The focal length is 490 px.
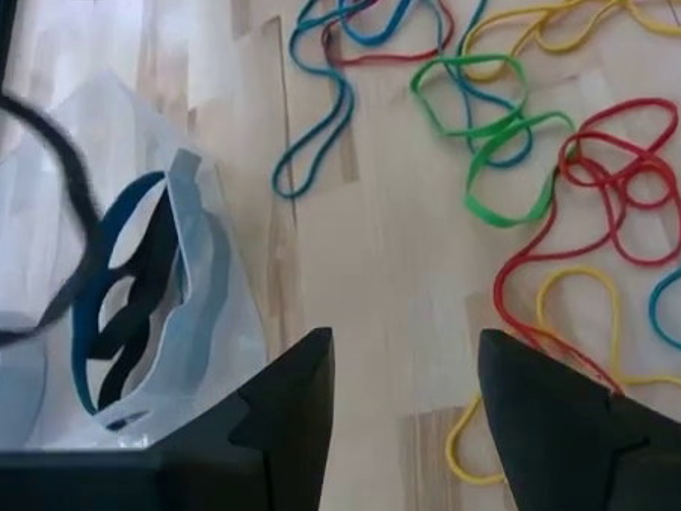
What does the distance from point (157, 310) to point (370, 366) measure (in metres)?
0.151

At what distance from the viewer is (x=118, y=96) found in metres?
0.426

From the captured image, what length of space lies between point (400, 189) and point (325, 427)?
0.184m

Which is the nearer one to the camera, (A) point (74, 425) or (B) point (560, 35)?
(B) point (560, 35)

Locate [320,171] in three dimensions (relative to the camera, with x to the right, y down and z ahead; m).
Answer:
(-0.011, -0.049, 0.290)

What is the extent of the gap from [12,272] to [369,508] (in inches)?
14.66

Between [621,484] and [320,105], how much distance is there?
282mm

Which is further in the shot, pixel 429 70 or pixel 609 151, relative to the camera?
pixel 429 70

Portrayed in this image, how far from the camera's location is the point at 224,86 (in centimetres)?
35.9

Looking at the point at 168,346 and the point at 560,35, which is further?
the point at 560,35

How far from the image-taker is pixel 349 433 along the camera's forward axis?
234 mm

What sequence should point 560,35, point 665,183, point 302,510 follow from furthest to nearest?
1. point 560,35
2. point 665,183
3. point 302,510

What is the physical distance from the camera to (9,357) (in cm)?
35.6

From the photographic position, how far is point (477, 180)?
0.239m

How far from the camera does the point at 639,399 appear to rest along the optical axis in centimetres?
17.8

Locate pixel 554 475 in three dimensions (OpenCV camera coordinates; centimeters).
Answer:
(3.2, 3.3, 7.1)

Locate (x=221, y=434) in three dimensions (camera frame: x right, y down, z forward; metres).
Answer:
(-0.015, 0.022, 0.061)

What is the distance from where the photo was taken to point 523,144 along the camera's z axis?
0.232m

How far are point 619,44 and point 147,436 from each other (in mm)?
322

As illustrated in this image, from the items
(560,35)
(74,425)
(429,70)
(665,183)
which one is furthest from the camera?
(74,425)

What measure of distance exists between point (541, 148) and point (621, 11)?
0.253 feet

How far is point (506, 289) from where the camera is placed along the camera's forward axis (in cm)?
21.6

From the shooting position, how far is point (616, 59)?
222mm
